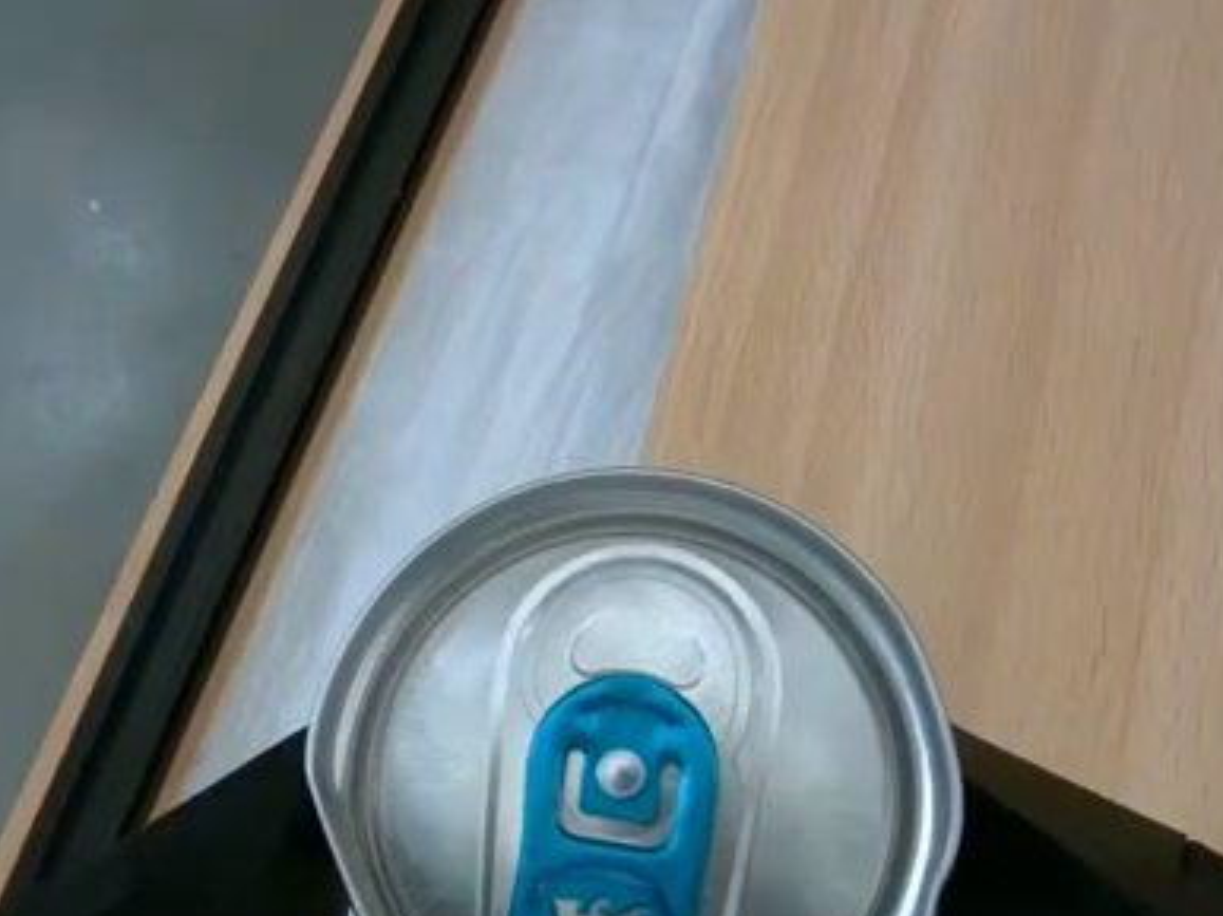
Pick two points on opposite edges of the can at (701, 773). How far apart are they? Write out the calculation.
Real size ≈ 4.7 cm
Endpoints: (348, 894), (936, 693)
Apparent size = √((936 - 348)² + (894 - 693)²) = 621 px
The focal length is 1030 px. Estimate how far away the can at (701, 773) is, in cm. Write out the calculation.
Depth = focal length × real size / apparent size = 1030 × 4.7 / 621 = 7.8 cm
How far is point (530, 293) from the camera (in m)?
0.282
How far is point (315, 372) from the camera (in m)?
0.277
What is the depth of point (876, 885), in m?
0.075
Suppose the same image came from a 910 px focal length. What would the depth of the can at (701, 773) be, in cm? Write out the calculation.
Depth = focal length × real size / apparent size = 910 × 4.7 / 621 = 6.9 cm
